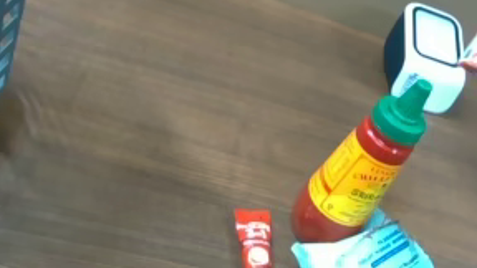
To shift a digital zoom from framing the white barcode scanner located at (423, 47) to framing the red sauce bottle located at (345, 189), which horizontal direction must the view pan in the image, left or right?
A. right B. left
B
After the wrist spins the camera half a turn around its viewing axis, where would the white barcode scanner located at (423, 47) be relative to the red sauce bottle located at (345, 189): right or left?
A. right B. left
B
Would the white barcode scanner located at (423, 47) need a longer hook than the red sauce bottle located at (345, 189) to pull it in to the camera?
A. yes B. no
A
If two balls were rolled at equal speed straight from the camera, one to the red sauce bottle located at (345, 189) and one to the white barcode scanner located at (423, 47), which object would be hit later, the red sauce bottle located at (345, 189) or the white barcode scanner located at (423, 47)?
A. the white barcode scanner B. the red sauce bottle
A
